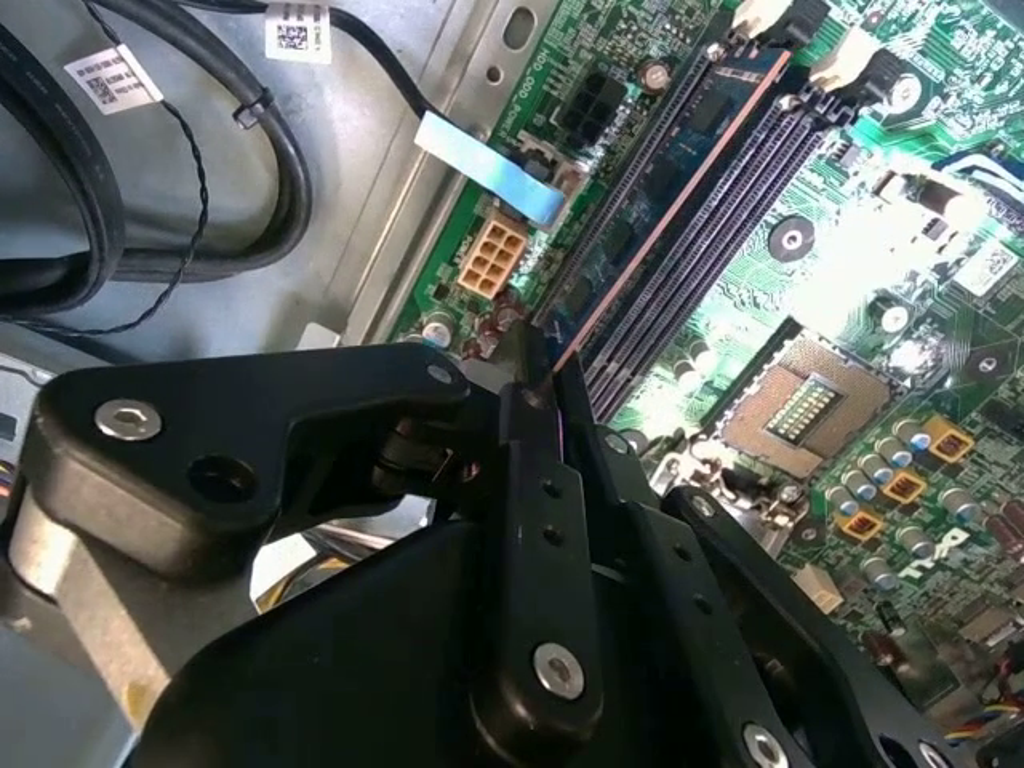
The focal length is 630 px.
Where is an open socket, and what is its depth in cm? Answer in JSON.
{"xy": [800, 408], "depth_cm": 18.9}
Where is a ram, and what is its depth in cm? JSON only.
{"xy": [680, 210], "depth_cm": 15.5}
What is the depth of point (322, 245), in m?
0.178
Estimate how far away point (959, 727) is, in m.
0.214
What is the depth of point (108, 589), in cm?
6.3
